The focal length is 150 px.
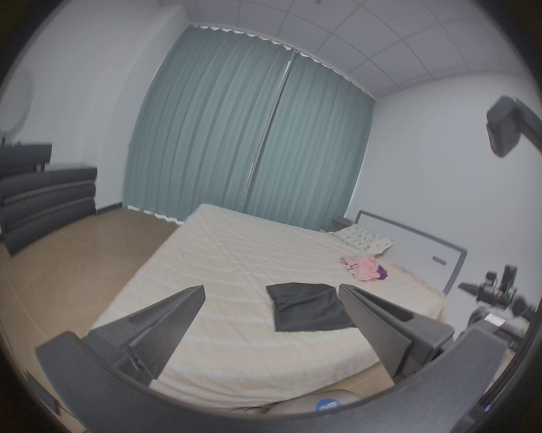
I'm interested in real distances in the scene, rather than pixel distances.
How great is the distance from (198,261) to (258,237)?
0.52 metres

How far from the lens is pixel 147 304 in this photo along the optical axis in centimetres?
26.5

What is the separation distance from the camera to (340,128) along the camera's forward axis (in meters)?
1.85

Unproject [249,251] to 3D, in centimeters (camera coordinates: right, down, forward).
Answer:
(-11.4, 18.7, 76.6)

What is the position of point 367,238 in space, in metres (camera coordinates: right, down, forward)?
(1.127, 0.250, 1.502)

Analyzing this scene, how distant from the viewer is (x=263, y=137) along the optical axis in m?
1.70

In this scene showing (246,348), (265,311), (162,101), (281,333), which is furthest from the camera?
(162,101)

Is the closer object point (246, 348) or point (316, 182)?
point (246, 348)

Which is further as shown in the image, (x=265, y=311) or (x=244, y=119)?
(x=244, y=119)

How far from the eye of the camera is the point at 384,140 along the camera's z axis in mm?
1670

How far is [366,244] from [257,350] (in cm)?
158.4

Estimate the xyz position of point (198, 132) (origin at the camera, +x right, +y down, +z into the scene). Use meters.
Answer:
(-0.880, -1.028, 1.517)

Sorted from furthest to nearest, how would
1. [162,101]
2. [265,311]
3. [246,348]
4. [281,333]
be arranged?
[162,101], [265,311], [281,333], [246,348]

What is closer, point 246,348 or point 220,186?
point 246,348

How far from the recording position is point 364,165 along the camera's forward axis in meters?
2.02

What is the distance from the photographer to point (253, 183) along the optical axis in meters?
1.82

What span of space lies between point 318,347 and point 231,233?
0.78 m

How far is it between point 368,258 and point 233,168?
5.496 feet

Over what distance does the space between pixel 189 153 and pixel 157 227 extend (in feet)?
3.18

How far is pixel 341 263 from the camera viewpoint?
97.2cm

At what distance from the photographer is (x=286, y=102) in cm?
162.2

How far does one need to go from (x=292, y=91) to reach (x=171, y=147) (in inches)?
67.99

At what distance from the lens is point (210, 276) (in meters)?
0.49
